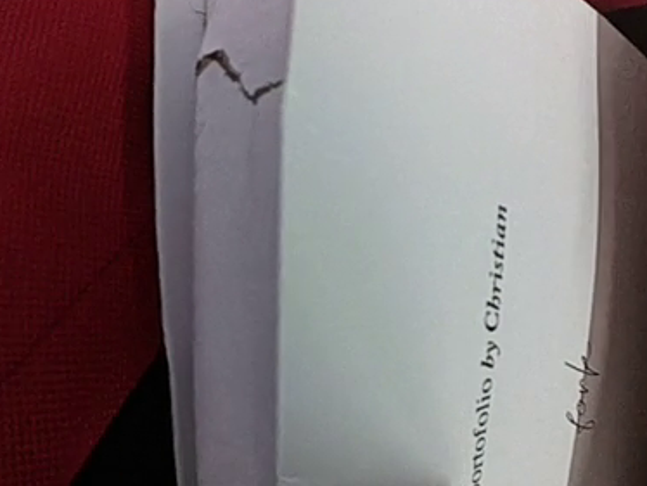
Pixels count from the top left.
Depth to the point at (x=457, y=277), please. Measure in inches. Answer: approx. 3.5 in
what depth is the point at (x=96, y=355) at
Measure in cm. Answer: approx. 7.7 cm
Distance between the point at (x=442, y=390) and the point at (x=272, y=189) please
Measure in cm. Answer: approx. 4.2 cm
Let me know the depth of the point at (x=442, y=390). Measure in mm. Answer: approx. 88 mm
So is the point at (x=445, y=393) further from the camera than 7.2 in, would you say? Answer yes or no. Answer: no
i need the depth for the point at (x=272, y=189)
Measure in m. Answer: approx. 0.069 m
